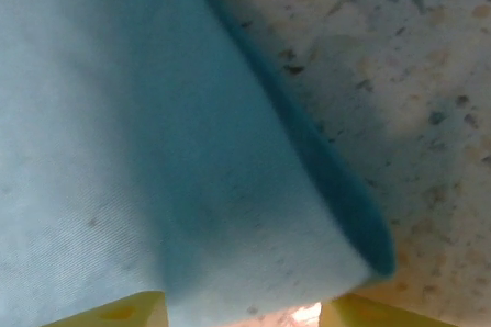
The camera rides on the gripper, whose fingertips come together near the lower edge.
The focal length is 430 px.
(1) If the hand keeps moving straight where it points, how far until the fingertips are level with the fabric at pixel (92, 147)? (Unit: millimeters)
Solution: 23 millimeters
(2) Compared with the jaws, is the fabric at pixel (92, 147) on the left or the right?
Solution: left
(3) in gripper-cam coordinates, is the fabric at pixel (92, 147) an up move or a down move?
Solution: up
